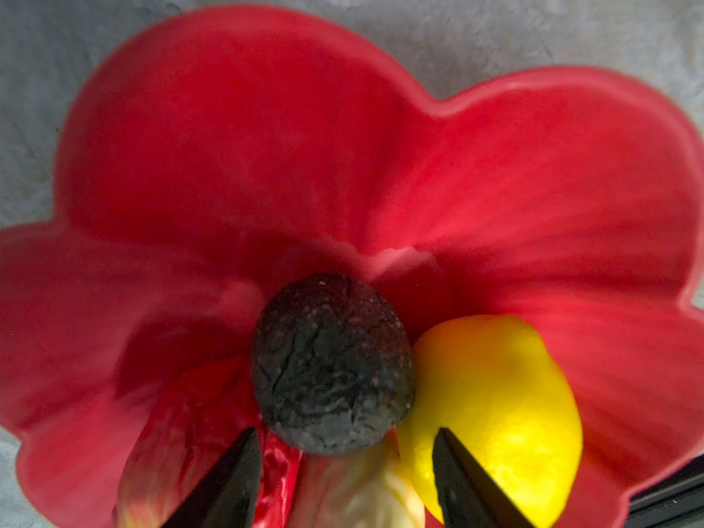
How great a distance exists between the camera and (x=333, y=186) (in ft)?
0.313

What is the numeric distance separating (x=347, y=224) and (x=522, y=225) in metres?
0.060

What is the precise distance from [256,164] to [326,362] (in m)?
0.056

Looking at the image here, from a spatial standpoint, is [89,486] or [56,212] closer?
[56,212]

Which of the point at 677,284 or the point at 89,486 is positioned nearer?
the point at 677,284

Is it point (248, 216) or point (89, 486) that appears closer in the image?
point (248, 216)

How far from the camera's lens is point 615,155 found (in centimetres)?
7.0

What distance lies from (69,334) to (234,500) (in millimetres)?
78

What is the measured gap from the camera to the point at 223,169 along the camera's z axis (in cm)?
7.9

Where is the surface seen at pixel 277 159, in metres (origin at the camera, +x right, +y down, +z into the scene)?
(-0.020, -0.027, 0.081)

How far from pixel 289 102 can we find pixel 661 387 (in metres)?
0.149

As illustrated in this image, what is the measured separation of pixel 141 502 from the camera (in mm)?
85

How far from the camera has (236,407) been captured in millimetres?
104

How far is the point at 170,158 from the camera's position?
2.79 inches

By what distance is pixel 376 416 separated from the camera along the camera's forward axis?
89mm

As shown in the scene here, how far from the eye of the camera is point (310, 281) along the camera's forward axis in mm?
98

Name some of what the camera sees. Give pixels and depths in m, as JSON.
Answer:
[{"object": "dark avocado", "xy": [330, 366], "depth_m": 0.085}]

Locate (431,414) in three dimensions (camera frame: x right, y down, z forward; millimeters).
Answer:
(27, 48, 100)
